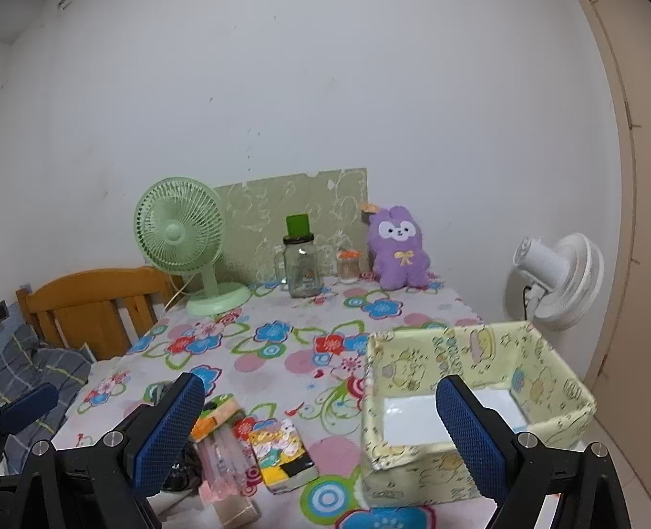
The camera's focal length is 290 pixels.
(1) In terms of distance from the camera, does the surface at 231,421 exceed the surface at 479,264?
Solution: no
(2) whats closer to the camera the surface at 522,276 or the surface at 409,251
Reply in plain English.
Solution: The nearer one is the surface at 409,251.
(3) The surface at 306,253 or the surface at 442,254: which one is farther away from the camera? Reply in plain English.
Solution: The surface at 442,254 is further away.
